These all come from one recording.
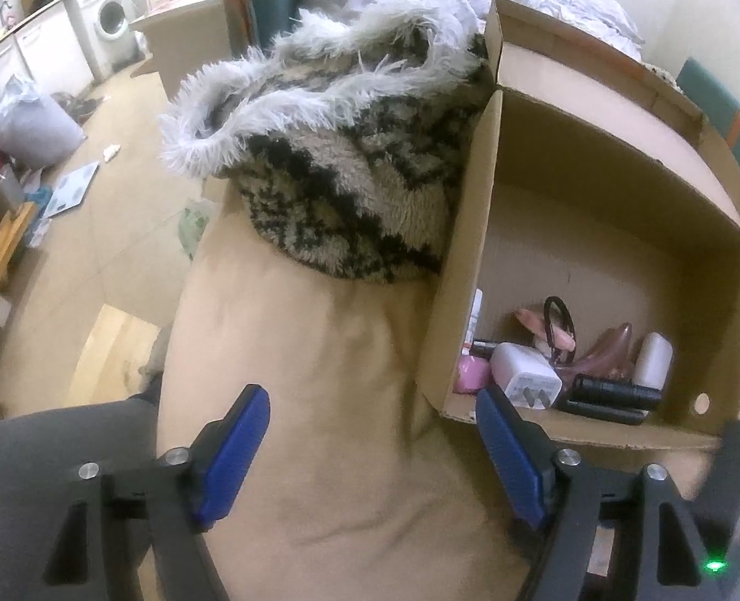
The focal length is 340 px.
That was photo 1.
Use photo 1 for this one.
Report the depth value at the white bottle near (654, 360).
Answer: 219mm
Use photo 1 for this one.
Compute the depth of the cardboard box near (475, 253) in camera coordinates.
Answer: 149mm
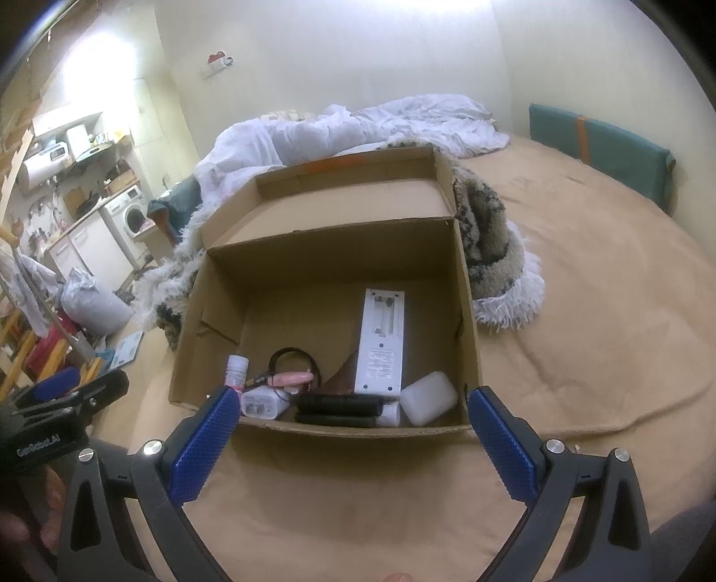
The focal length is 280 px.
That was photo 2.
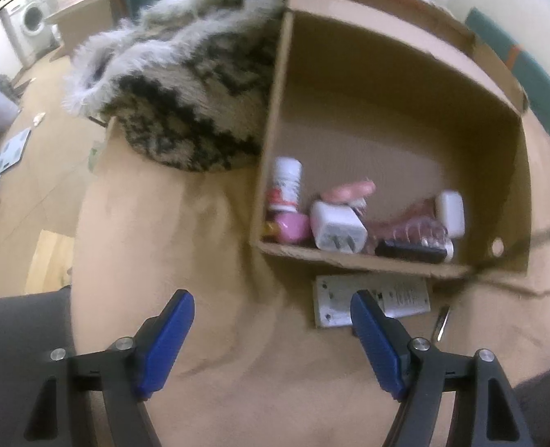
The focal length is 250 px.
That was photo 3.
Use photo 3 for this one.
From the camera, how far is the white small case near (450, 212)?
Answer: 236mm
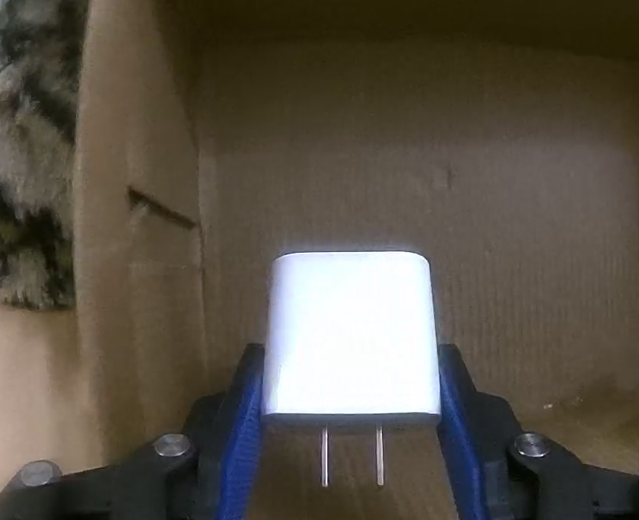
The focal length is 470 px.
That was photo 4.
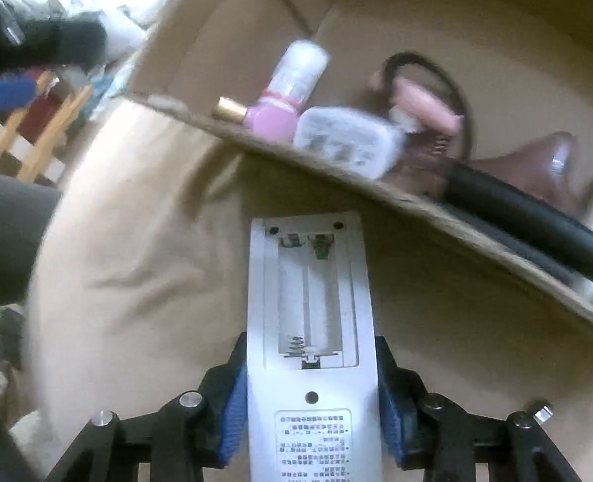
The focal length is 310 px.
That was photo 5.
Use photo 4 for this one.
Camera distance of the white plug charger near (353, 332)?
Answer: 104mm
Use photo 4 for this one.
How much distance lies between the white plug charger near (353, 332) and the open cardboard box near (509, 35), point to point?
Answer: 164mm
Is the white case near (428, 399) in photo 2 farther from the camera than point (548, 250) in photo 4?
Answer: yes
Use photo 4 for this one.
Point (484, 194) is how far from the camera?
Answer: 194mm
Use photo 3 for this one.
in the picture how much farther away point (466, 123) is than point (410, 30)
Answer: 34mm
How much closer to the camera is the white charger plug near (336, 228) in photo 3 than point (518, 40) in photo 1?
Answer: 39mm
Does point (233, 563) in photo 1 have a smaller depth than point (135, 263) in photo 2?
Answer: yes
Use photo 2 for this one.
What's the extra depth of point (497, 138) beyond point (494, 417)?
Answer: 919mm
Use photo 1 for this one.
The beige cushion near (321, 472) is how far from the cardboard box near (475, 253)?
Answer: 165mm
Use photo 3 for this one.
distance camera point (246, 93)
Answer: 211mm
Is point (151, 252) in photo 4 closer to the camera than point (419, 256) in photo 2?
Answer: yes
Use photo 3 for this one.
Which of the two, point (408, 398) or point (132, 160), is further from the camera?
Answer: point (132, 160)
